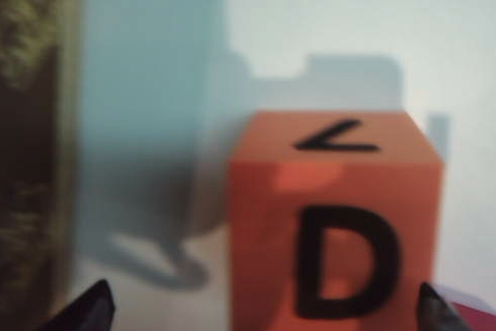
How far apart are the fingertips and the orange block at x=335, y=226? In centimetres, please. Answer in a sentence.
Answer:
From the fingertips, the distance to the orange block at x=335, y=226 comes to 2.4 cm.
